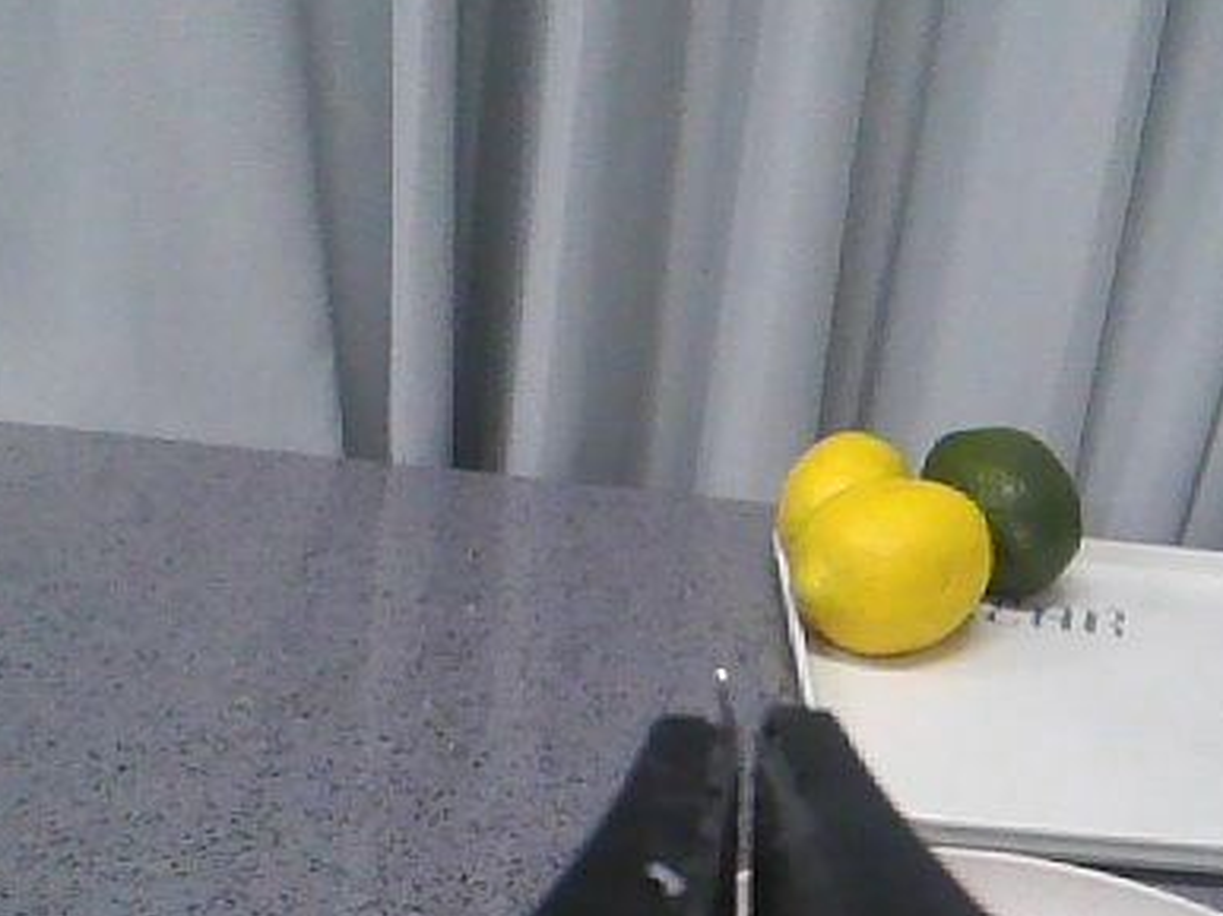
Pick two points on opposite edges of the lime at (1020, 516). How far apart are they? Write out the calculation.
True span ≈ 7.2 cm
Endpoints: (969, 429), (1057, 579)
Apparent span = √((1057 - 969)² + (579 - 429)²) = 174 px
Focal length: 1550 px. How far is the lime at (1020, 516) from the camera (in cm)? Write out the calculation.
Depth = focal length · true span / apparent span = 1550 · 7.2 / 174 = 64.1 cm
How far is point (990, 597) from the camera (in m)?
0.644
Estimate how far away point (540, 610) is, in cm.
58.5
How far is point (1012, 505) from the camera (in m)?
0.617
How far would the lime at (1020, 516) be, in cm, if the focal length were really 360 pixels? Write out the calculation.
Depth = focal length · true span / apparent span = 360 · 7.2 / 174 = 14.9 cm
